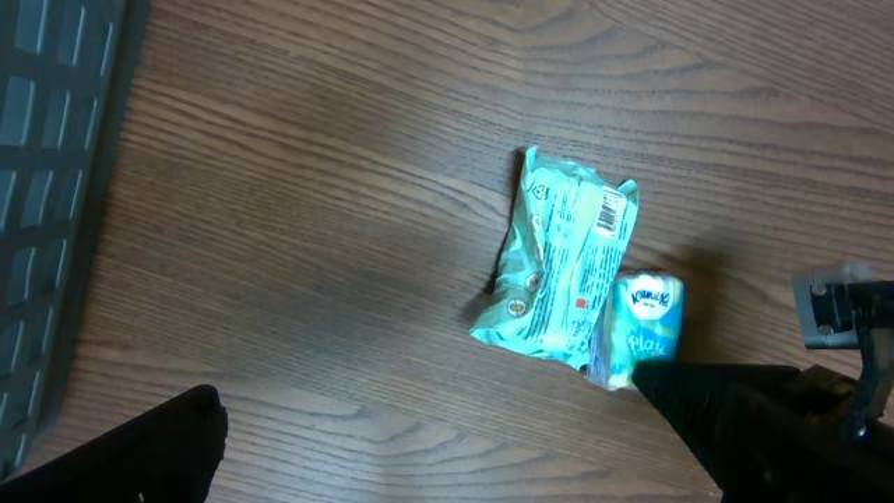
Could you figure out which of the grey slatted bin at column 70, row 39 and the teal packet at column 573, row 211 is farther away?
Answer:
the teal packet
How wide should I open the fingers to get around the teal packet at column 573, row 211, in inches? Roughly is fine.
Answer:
3 in
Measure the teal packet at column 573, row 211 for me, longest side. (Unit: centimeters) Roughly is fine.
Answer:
12 cm
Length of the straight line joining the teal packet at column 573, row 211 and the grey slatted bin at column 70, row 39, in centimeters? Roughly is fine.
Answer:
25 cm
